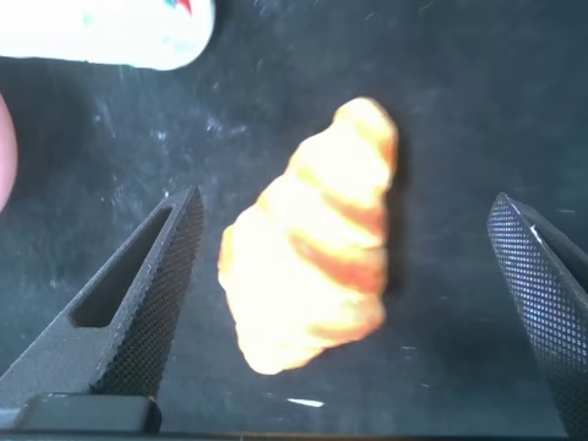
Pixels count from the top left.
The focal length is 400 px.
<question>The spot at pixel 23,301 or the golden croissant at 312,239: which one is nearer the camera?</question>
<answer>golden croissant at 312,239</answer>
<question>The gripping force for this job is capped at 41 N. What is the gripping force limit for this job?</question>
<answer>The gripping force limit is 41 N.</answer>
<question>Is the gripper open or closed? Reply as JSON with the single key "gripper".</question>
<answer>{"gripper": "open"}</answer>
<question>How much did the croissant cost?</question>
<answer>I can't tell the croissant's price from a photo.</answer>
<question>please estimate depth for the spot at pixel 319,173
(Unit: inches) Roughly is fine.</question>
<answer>7</answer>
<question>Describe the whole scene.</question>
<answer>A croissant-shaped item, pale yellow with orange-brown ridges, lies on a dark, scuffed surface between two dark, textured gripper fingers. A white object with a rounded end and a bit of red is partly in view at the top left, and part of something pink shows at the left edge.</answer>
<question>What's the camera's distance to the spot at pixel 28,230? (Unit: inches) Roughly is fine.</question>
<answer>10</answer>
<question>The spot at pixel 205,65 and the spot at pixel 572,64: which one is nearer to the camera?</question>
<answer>spot at pixel 572,64</answer>
